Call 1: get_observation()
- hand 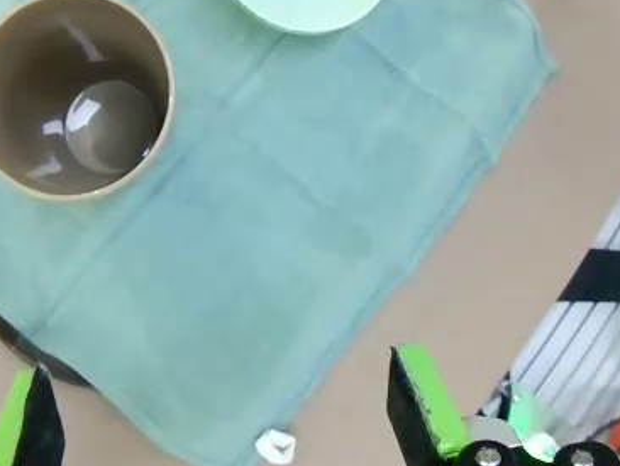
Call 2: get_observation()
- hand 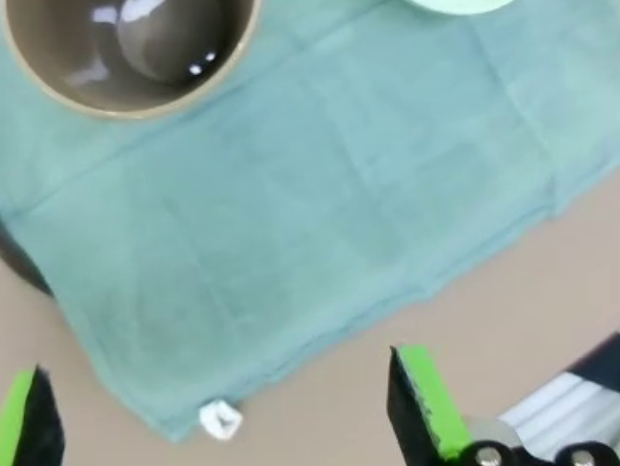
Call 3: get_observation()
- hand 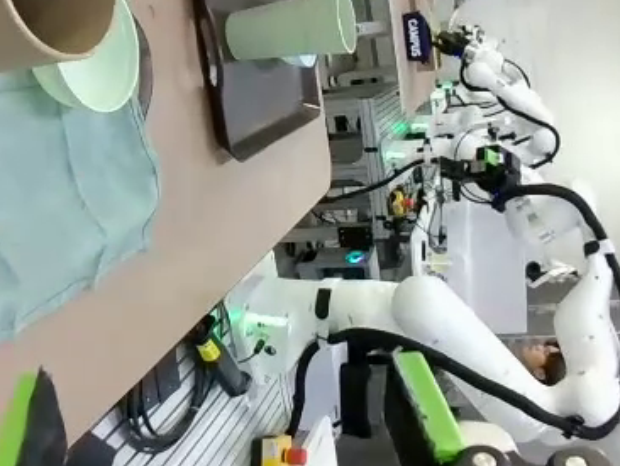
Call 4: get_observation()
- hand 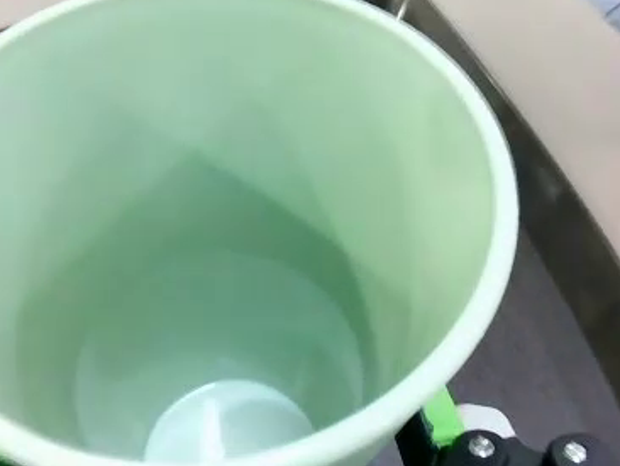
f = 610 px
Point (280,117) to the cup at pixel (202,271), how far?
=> 51 millimeters
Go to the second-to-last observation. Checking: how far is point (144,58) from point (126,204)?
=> 150 millimeters
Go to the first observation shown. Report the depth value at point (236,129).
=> 401 millimeters
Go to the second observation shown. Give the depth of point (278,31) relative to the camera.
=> 341 millimeters
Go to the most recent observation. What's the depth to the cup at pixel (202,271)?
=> 157 millimeters
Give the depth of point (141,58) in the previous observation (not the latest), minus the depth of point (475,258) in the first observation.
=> 115 millimeters
